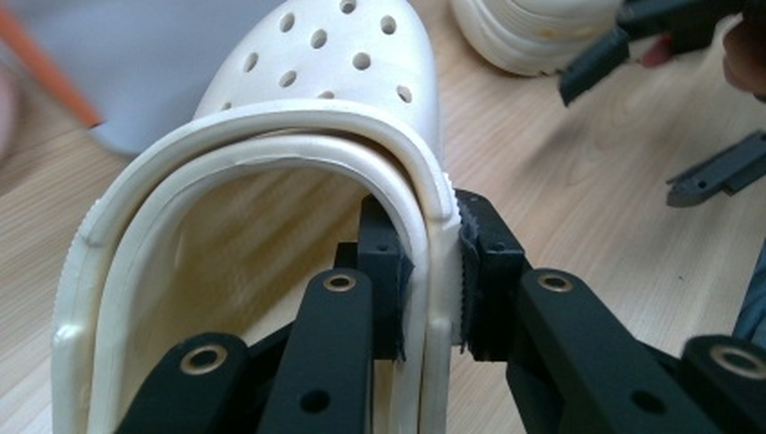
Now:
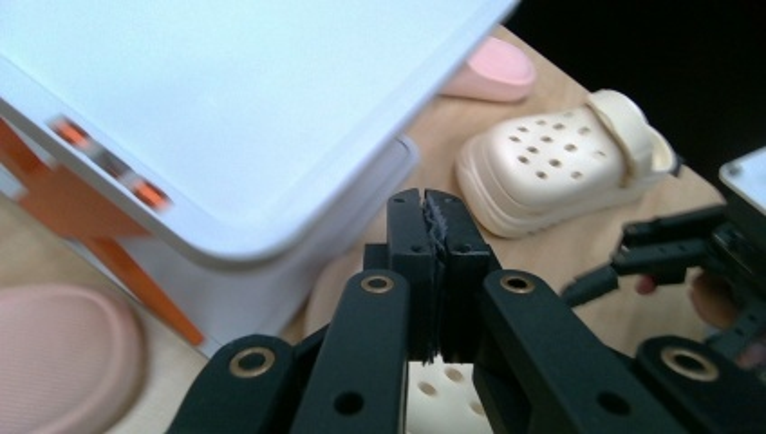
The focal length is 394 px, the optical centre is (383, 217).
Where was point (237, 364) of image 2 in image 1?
on the gripper
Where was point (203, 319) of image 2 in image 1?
[104, 104]
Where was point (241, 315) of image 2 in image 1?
[152, 106]
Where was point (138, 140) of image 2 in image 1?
out of view
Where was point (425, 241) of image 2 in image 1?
on the gripper
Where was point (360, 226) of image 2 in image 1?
hidden
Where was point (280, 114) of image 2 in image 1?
out of view
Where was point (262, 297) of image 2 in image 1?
[182, 92]
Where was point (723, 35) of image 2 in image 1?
out of view
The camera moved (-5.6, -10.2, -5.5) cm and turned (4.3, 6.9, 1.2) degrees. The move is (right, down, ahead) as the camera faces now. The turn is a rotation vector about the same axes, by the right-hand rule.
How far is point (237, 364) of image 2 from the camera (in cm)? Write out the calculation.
Match in image 1: it moves with the camera, so can't triangulate
Estimated depth: about 5.8 cm
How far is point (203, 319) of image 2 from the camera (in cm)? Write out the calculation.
Match in image 1: (104, 104)
Lens distortion: small
Without the rotation = (104, 104) rotated by (-4.3, -6.9, -1.2) degrees = (30, 133)
Shift in y = 133 - 319 = -186 px
Pixels from centre = 133 - 217 = -84 px
Depth = (focal length * move down - pixels from centre * move ahead) / shift = (394 * (-10.2) - (-84) * (-5.5)) / (-186) = (-4018.8 - 462) / (-186) = -4480.8 / (-186) = 24.1 cm
